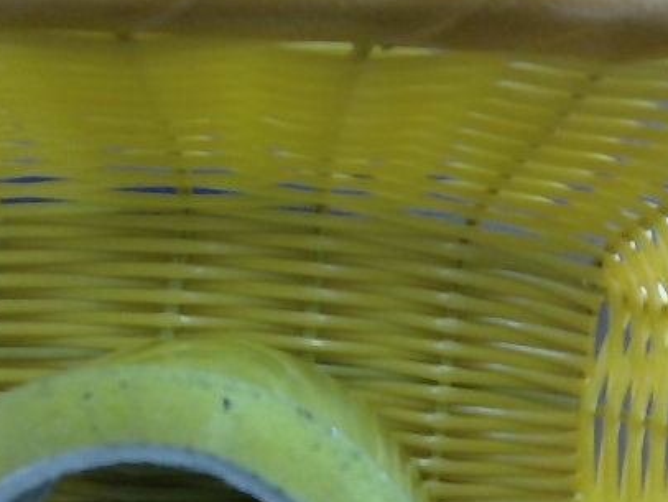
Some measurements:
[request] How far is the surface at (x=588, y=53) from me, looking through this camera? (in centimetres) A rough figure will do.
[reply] about 12 cm
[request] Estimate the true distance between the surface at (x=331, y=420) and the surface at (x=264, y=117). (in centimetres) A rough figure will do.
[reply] about 6 cm
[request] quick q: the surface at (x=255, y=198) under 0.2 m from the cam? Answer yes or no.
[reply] yes
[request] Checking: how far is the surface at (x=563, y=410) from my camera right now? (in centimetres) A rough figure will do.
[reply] about 17 cm
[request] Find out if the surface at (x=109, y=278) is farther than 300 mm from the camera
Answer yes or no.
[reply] no
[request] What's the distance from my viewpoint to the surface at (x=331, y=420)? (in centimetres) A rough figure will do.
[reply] about 12 cm
